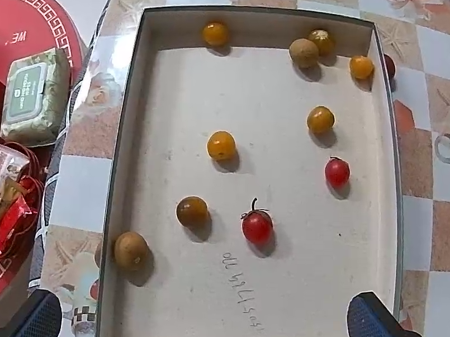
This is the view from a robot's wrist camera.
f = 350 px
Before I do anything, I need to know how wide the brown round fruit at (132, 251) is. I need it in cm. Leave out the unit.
2.8
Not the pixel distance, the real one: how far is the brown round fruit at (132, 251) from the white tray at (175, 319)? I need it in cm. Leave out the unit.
6.2
